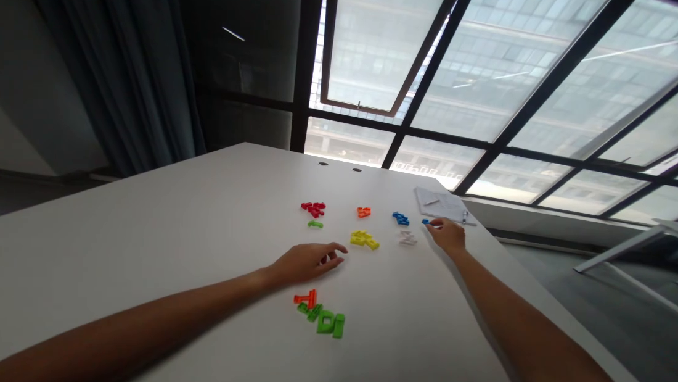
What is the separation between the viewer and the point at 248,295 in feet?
0.968

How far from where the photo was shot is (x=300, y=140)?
1.709 m

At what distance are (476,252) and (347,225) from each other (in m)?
0.406

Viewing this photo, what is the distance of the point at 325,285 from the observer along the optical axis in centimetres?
35.1

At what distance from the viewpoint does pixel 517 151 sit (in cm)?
162.9

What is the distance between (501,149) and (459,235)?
1.684m

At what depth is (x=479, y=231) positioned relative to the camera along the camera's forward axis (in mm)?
666

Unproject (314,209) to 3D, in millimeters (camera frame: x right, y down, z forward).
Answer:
(-74, 76, 596)

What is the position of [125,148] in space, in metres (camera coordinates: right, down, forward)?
(-1.761, -0.453, 1.687)

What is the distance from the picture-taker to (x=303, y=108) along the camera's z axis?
1.584 m

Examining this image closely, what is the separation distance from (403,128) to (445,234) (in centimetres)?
131.8

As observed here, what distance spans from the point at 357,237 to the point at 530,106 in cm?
192.4

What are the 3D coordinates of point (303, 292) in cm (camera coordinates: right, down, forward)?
(-6.5, 24.2, 32.9)

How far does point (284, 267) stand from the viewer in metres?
0.337

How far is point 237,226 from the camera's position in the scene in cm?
66.7

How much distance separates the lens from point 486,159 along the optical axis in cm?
166.8

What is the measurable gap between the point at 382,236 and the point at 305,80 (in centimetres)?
162.9

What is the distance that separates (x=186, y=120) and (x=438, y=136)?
76.82 inches
